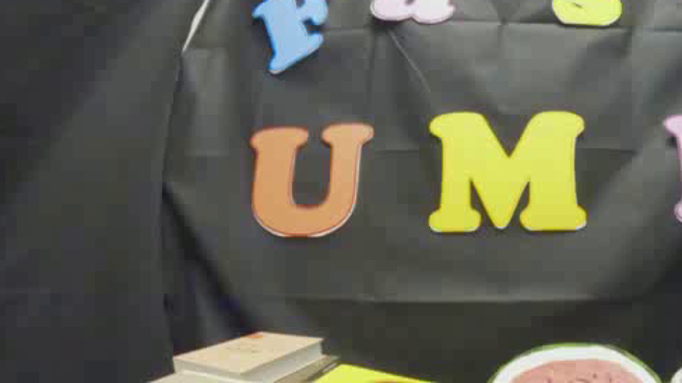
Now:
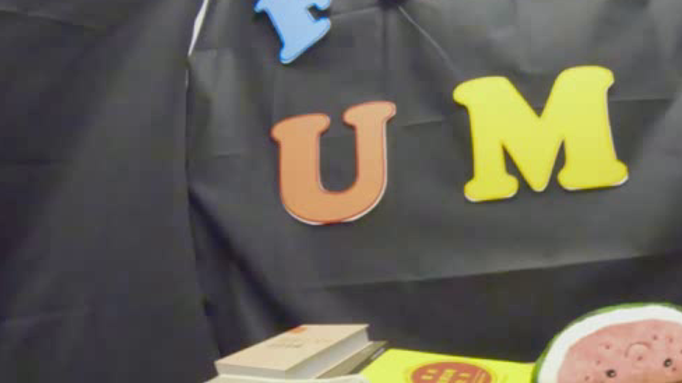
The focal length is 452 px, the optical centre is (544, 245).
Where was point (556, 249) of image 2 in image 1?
[510, 285]
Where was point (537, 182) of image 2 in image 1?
[499, 219]
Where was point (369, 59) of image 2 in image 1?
[354, 80]
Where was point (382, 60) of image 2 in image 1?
[366, 83]
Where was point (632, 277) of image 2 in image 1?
[578, 319]
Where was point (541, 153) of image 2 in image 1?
[506, 191]
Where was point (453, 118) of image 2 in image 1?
[427, 148]
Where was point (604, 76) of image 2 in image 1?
[575, 122]
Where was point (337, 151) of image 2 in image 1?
[311, 167]
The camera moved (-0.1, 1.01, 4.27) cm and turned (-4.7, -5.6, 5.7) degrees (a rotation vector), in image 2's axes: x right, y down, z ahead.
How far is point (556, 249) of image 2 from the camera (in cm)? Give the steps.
Same point in image 1: (510, 285)
Lens distortion: small
Without the rotation = (510, 285) rotated by (4.7, 5.6, -5.7) degrees = (557, 249)
Parallax in x = 557 - 556 = 1 px, too small to triangulate
Estimated depth: about 97.0 cm
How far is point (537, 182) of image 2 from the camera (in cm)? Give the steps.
Same point in image 1: (499, 219)
Lens distortion: too large to triangulate
Estimated depth: about 96.9 cm
